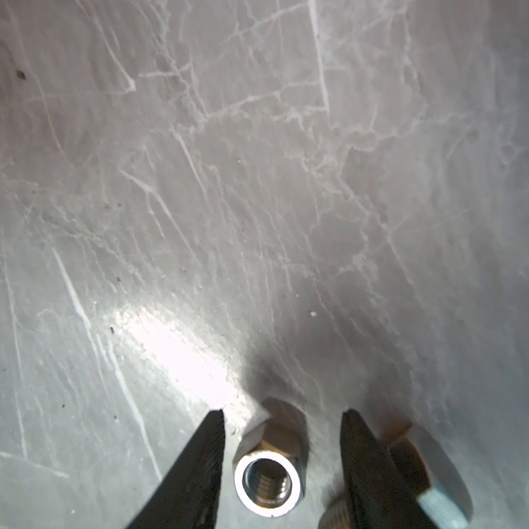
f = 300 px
The correct sideways move for the gripper to avoid the silver screw at 437,476 is to the left.
The silver screw at 437,476 is placed, relative to the silver nut at 268,481, to the right in this shot.
best vertical move in the frame to get away from the silver nut at 268,481: up
